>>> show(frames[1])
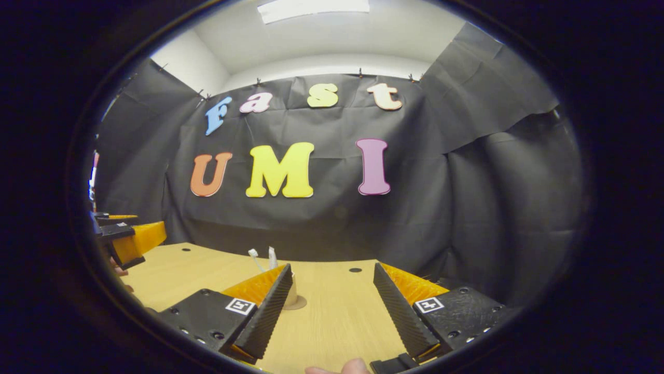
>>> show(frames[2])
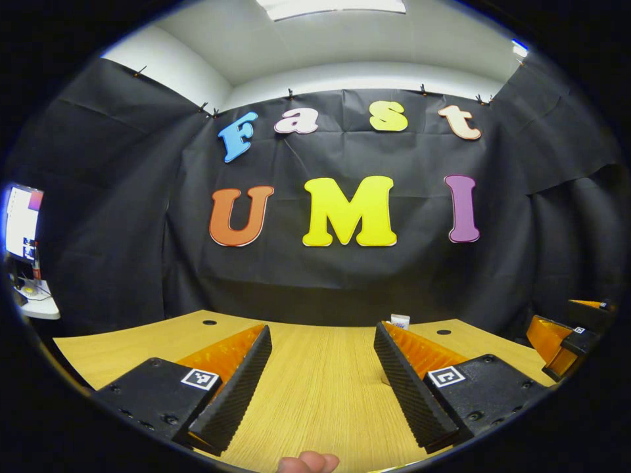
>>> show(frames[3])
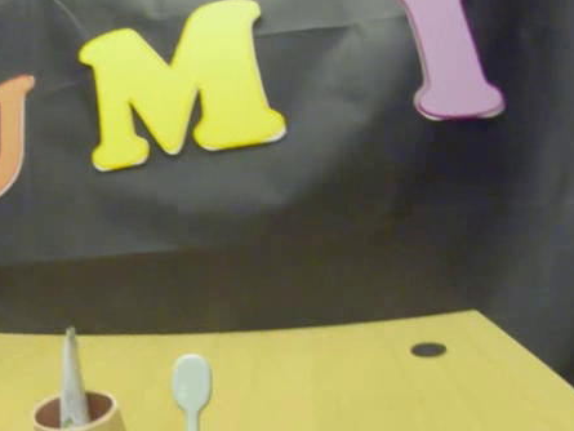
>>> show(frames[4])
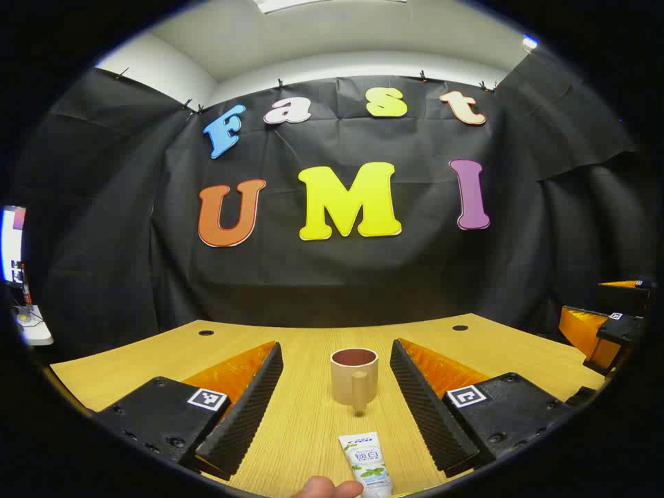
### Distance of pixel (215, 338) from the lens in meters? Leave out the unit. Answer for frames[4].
0.531

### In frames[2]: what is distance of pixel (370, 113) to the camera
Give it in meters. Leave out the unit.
0.656

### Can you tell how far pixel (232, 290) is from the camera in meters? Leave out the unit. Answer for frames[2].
0.679

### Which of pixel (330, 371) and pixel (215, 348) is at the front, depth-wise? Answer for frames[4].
pixel (330, 371)

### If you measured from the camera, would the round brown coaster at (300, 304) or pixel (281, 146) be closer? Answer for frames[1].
round brown coaster at (300, 304)

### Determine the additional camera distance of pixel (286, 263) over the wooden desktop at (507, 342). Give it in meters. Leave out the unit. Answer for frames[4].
0.358

